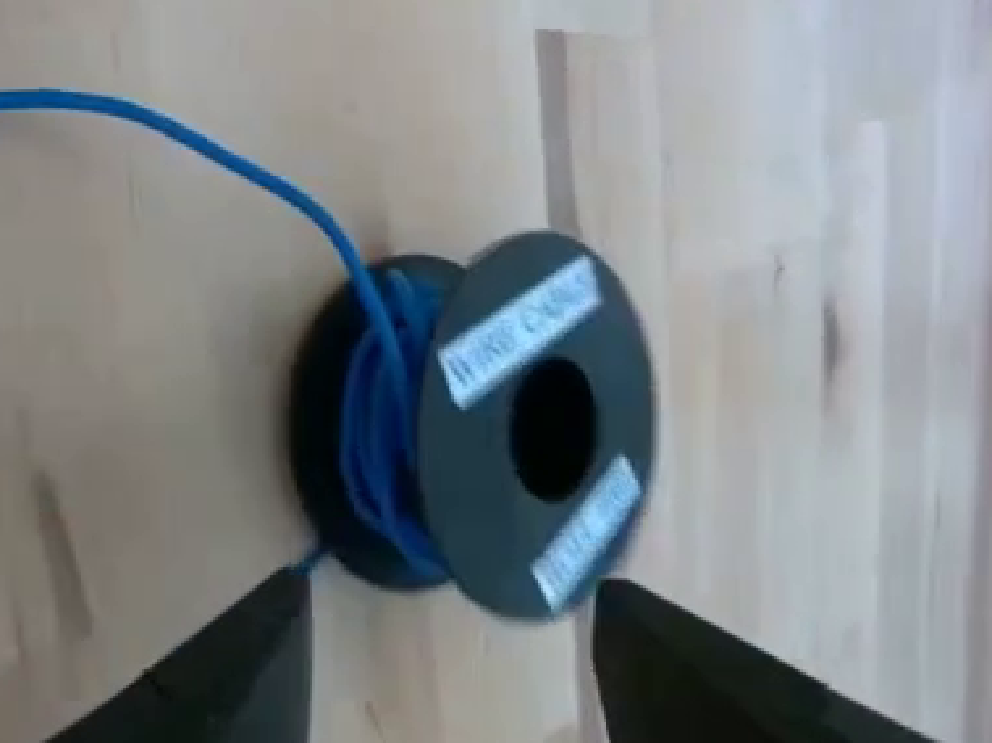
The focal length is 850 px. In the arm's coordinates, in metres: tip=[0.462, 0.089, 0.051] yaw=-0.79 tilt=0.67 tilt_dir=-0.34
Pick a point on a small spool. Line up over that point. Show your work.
Small spool: pixel (536, 410)
Going straight down, the gripper lands at: (259, 544)
Offset right in the picture ≈ 0.042 m
Offset up in the picture ≈ 0.025 m
Picture right, in the arm's axes = (cos(yaw), sin(yaw)) = (cos(-0.79), sin(-0.79)) = (0.704, -0.710)
Picture up, in the arm's axes = (-sin(yaw), cos(yaw)) = (0.710, 0.704)
Move = offset right × picture right + offset up × picture up = 0.042 × (0.704, -0.710) + 0.025 × (0.710, 0.704) = (0.047, -0.012) m
Goal = tip + move = (0.462, 0.089) + (0.047, -0.012) = (0.509, 0.077) m
Length of the move = √(0.047² + (-0.012)²) = 0.049 m
Lined up already (within 0.02 m)? 0.049 ≥ 0.02, so no
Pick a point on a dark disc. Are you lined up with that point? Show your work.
Dark disc: pixel (355, 542)
Going straight down, the gripper lands at: (259, 544)
Offset right in the picture ≈ 0.018 m
Offset up in the picture ≈ -0.001 m
Picture right, in the arm's axes = (cos(yaw), sin(yaw)) = (cos(-0.79), sin(-0.79)) = (0.704, -0.710)
Picture up, in the arm's axes = (-sin(yaw), cos(yaw)) = (0.710, 0.704)
Move = offset right × picture right + offset up × picture up = 0.018 × (0.704, -0.710) + (-0.001) × (0.710, 0.704) = (0.012, -0.013) m
Goal = tip + move = (0.462, 0.089) + (0.012, -0.013) = (0.474, 0.076) m
Length of the move = √(0.012² + (-0.013)²) = 0.018 m
Lined up (within 0.02 m)? 0.018 < 0.02, so yes
